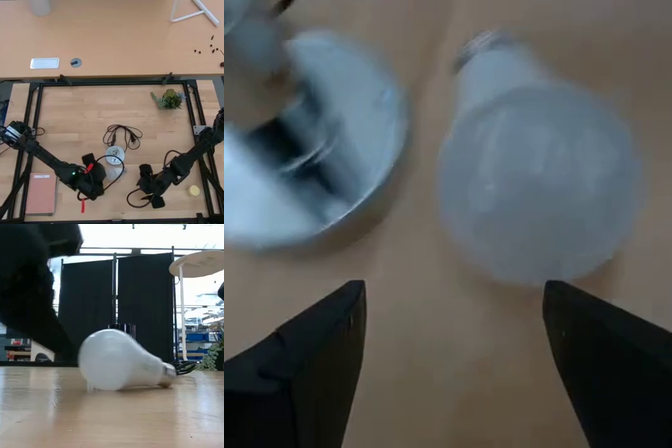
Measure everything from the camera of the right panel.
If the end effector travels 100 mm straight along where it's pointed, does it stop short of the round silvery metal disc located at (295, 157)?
No.
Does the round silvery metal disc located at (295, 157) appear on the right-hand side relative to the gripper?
No.
